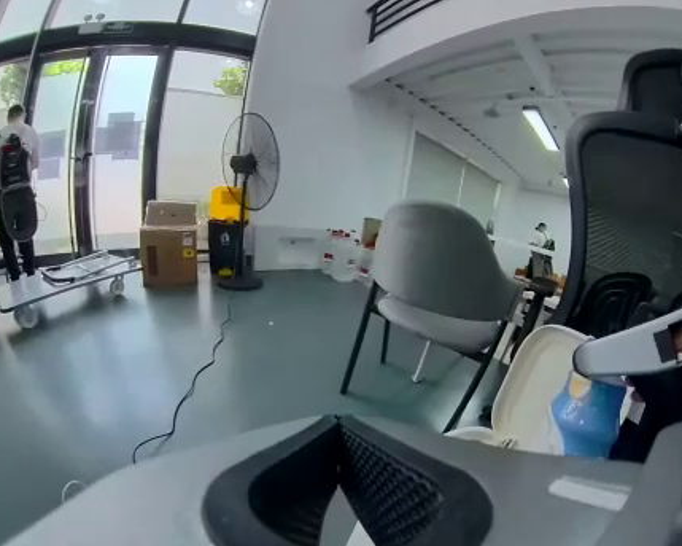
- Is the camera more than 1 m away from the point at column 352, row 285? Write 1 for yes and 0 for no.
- 1
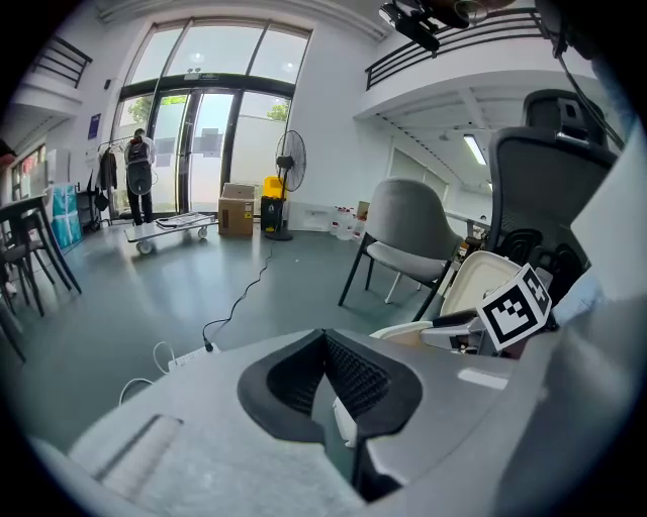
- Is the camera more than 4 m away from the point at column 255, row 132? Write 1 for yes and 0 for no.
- 0
